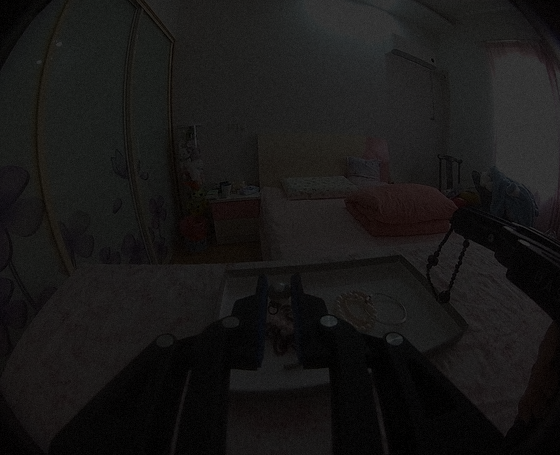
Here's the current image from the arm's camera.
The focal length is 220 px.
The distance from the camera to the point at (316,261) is 42.6 centimeters.
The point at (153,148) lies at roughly 151.3 centimeters from the camera.
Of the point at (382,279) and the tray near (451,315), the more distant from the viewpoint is the point at (382,279).
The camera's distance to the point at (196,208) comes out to 202.1 centimeters.
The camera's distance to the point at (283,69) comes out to 179.6 centimeters.
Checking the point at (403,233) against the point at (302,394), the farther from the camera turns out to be the point at (403,233).
